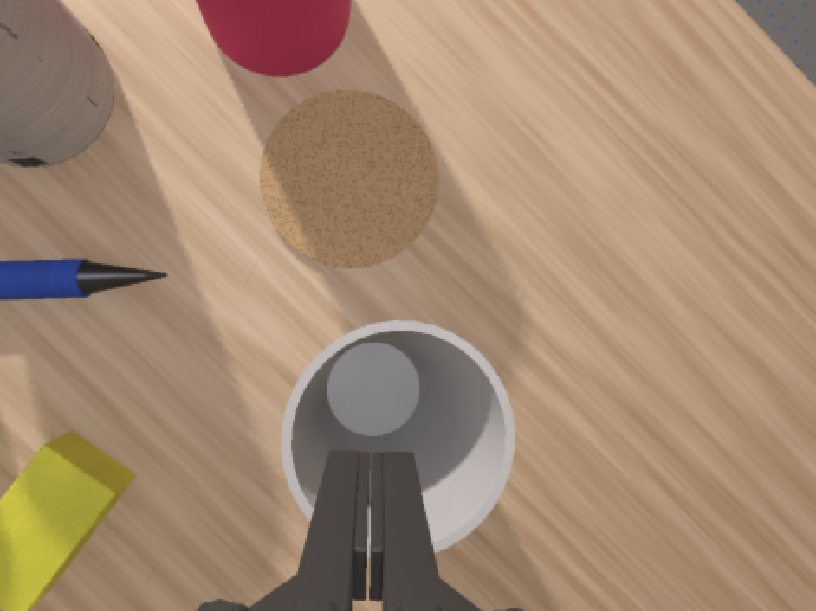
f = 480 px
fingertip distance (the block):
16 cm
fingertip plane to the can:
6 cm
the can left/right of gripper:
Left
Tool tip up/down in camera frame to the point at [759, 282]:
Up
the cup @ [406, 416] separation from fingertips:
11 cm
